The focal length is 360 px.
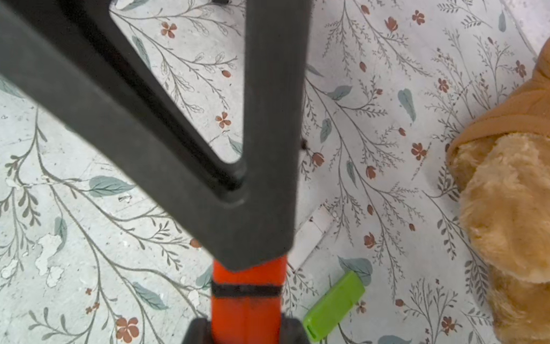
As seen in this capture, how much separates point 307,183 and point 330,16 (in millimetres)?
158

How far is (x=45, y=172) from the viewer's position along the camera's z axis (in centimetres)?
23.2

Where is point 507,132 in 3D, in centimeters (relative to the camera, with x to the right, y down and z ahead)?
(18.8, -3.2, 30.8)

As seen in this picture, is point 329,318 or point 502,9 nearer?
point 329,318

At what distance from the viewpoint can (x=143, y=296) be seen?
0.804 ft

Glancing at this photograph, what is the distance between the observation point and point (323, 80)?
33.1 centimetres

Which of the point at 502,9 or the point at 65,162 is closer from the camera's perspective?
the point at 65,162

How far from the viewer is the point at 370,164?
0.334 meters

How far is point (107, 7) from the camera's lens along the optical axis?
0.211 feet

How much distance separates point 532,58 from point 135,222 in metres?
0.485

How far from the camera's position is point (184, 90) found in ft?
0.914

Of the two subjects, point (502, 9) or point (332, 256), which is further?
point (502, 9)

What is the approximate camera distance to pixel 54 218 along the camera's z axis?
0.755 ft

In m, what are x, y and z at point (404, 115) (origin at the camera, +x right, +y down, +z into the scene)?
(0.125, -0.053, 0.360)

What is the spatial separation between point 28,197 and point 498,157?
33.6cm

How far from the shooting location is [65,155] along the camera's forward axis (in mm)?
238

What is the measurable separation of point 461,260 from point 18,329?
35.6cm

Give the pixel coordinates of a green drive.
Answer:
(334, 305)
